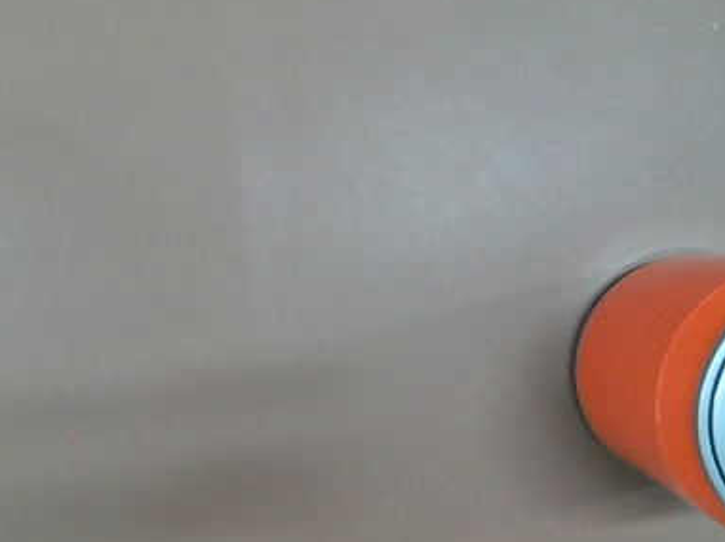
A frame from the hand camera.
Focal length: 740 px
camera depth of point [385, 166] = 24in
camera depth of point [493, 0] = 24in
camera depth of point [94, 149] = 24in
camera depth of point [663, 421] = 18in
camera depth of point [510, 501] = 25in
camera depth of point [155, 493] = 24in
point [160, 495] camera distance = 24in
